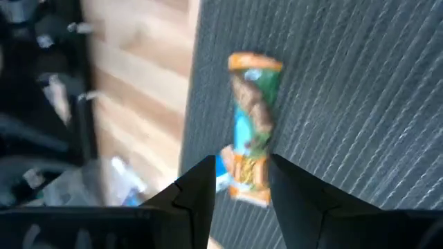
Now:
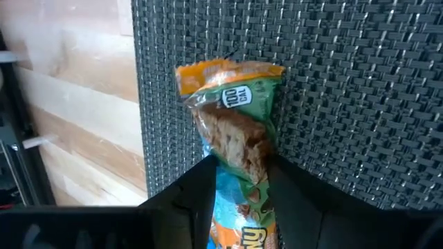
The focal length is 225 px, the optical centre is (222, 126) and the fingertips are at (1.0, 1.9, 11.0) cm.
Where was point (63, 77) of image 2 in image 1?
[132, 51]
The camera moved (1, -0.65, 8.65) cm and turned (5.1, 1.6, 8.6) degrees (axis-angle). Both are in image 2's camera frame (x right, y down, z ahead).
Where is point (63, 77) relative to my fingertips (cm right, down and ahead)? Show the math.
In image 1: (132, 51)
Lens distortion: small
With the camera's turn undone = (132, 51) rotated by (-5.1, -1.6, -8.6) degrees = (118, 86)
Shift in x = 118 - 63 = 55 px
Pixels from centre = 118 - 222 = -104 px
Depth = (focal length × move right - pixels from centre × move ahead) / shift = (225 × 1 - (-104) × 8.65) / 55 = (225 - (-899.6)) / 55 = 1124.6 / 55 = 20.4 cm
Right of the camera ≈ -14.7 cm
Down from the camera ≈ -4.5 cm
From the fingertips = (right, down, depth) - fingertips = (-14.7, -4.5, 20.4) - (1.0, 1.9, 11.0) = (-15.7, -6.4, 9.4) cm
If I closed now, would that point be between the fingertips? no
